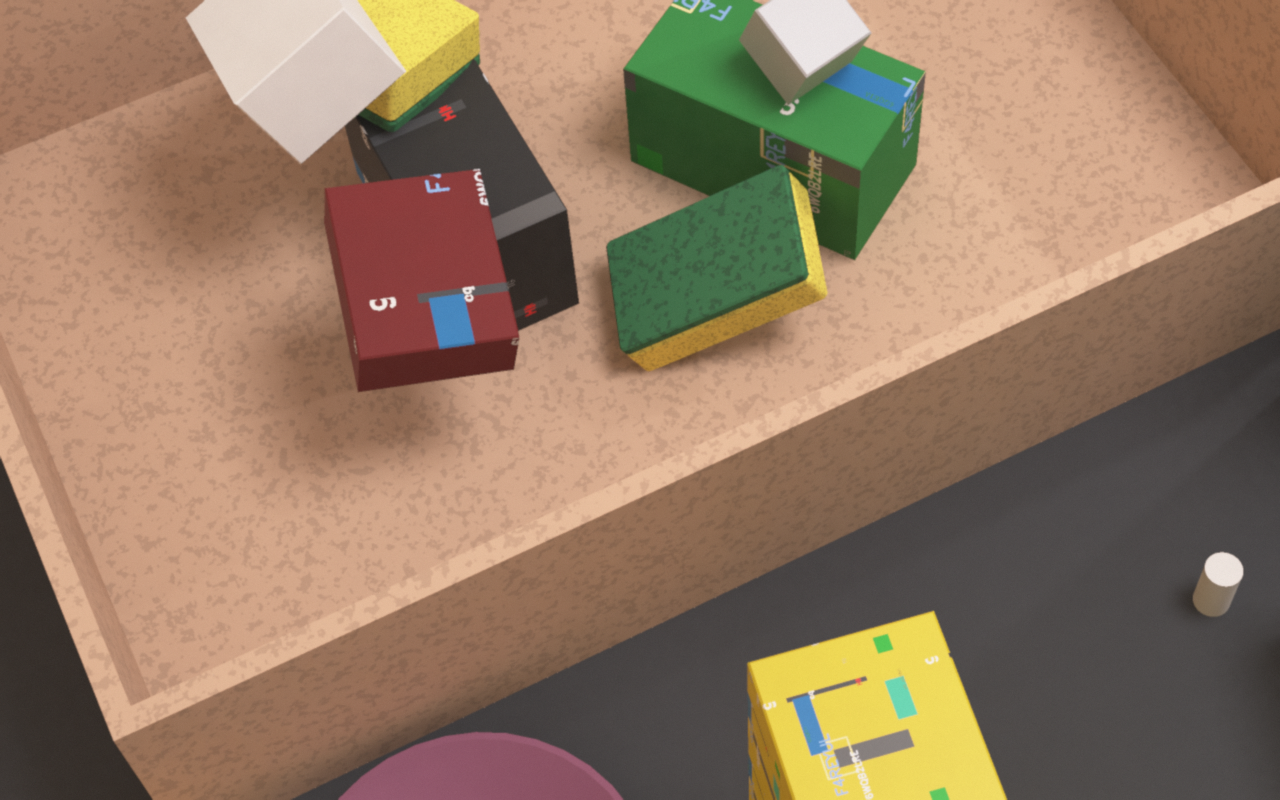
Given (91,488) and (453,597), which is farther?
(91,488)

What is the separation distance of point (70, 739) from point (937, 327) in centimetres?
43.6

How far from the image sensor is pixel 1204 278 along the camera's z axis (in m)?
0.94

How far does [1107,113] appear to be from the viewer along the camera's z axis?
1088mm

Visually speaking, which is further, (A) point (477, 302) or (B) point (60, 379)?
(B) point (60, 379)

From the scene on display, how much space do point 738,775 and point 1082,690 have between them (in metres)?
0.15

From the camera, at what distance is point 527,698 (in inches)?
37.18

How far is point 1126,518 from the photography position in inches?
38.39

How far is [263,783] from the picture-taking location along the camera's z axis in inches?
35.48

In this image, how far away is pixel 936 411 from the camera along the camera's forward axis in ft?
3.02

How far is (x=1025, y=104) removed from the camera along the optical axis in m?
1.09

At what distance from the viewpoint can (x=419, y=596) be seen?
839mm

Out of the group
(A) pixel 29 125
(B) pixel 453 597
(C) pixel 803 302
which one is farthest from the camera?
(A) pixel 29 125

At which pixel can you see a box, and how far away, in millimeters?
(420, 280), 924 millimeters

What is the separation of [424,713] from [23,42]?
0.39m

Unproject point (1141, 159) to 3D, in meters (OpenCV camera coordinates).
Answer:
(0.247, -0.119, 1.073)

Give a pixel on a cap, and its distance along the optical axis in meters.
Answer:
(1217, 584), 0.923 meters

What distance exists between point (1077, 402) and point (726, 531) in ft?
0.59

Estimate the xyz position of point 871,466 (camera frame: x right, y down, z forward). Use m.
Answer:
(0.099, 0.029, 0.933)
